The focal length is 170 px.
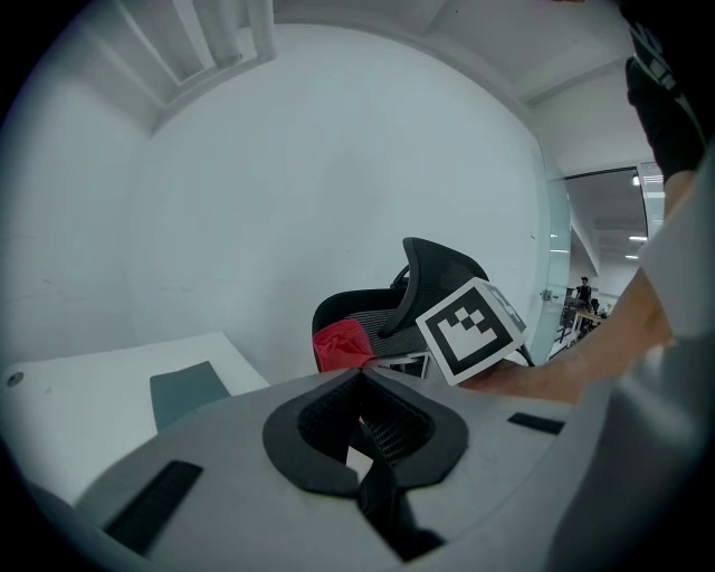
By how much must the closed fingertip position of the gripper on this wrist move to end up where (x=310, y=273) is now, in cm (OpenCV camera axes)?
(-17.9, -9.3, 46.6)

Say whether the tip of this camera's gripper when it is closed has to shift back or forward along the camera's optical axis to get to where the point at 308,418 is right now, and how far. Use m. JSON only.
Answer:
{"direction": "back", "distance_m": 0.049}

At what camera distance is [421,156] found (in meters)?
0.610

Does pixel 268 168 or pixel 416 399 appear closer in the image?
pixel 416 399

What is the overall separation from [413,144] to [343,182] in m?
0.384

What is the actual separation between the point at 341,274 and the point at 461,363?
0.526 m

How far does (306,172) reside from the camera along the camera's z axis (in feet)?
1.711

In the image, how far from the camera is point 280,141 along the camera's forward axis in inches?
18.77

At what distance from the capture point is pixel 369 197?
1.929 feet

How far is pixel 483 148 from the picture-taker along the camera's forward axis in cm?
68.6

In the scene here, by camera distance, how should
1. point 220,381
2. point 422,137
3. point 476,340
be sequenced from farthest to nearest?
point 422,137 > point 220,381 > point 476,340

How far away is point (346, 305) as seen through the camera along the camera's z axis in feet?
0.890

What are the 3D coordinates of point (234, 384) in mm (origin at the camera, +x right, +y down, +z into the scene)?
(-263, 212, 276)

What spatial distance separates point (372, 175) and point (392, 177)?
0.084 m

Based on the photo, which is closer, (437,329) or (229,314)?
(437,329)

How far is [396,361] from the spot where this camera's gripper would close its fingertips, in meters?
0.071

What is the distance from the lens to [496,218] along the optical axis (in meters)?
0.761

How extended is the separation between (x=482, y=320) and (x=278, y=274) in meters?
0.577

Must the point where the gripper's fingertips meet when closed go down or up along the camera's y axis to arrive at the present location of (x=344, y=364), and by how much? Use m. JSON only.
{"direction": "down", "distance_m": 0.050}

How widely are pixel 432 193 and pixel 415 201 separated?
0.349 ft

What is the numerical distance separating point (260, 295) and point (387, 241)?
0.501 meters

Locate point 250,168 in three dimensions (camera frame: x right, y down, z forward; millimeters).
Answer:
(-384, -414, 468)

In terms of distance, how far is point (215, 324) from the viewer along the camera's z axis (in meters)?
0.503

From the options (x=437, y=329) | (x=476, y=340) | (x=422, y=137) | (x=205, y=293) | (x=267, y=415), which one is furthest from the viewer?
(x=422, y=137)

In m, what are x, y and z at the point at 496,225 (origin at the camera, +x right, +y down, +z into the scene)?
(0.774, -0.335, 0.766)

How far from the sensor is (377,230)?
0.612 meters

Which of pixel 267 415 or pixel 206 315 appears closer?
pixel 267 415
